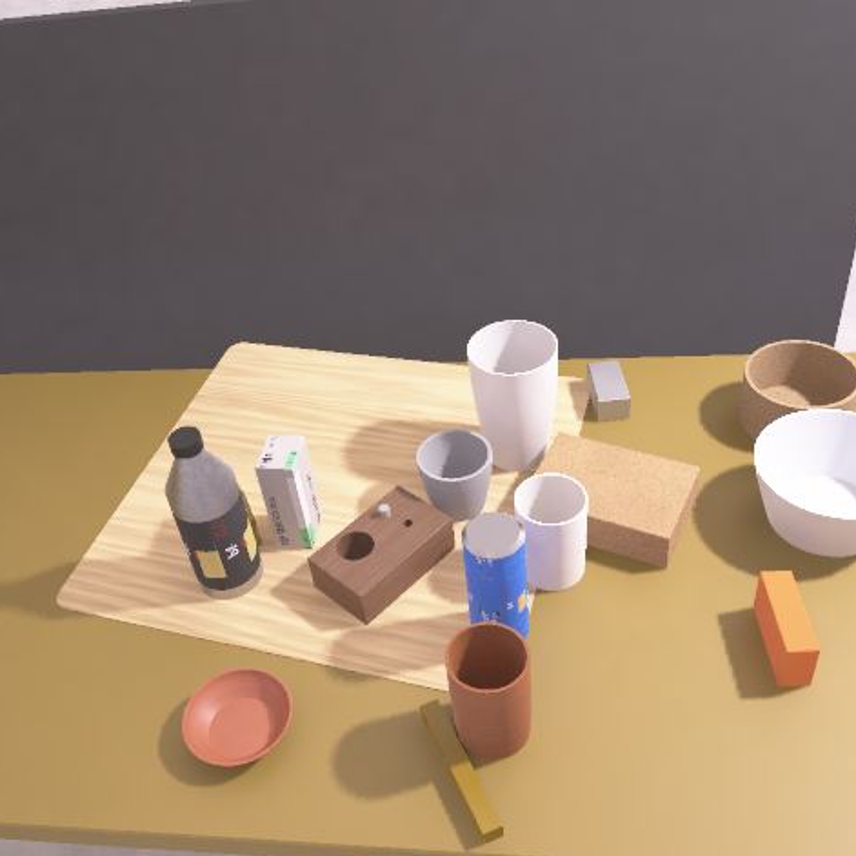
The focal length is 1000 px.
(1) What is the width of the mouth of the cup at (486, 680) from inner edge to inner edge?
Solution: 6.2 centimeters
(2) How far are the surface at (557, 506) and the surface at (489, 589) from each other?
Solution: 15.0 centimeters
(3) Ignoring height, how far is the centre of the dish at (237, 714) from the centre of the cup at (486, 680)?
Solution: 22.1 centimeters
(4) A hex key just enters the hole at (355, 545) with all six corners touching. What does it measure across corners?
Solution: 3.7 centimeters
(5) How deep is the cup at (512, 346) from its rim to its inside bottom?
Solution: 13.9 centimeters
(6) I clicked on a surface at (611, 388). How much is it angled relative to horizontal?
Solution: 0°
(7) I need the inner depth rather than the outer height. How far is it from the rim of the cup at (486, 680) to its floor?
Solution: 9.8 centimeters
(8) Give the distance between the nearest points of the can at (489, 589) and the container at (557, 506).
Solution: 3.1 centimeters
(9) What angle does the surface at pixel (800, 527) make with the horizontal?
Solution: 74°
